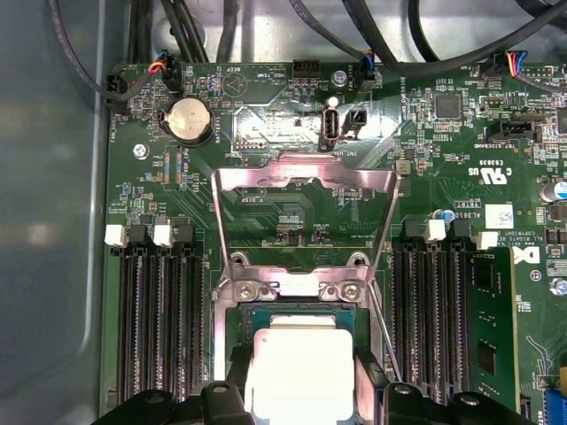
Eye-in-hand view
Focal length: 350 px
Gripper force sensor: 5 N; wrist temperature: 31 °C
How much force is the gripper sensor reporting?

5 N

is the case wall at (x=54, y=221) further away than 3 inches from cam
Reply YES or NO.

YES

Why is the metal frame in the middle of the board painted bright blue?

It isn't blue; the frame in the middle is a silvery bare-metal color.

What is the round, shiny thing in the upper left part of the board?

It is a coin cell battery sitting in a black holder.

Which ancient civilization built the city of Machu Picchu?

Machu Picchu was built by the Inca in the 15th century.

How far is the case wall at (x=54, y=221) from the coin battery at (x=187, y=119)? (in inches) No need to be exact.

3 inches

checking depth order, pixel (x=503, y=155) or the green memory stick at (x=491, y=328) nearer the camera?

the green memory stick at (x=491, y=328)

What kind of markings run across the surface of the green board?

It has thin lighter green trace lines along with small white printed labels and symbols.

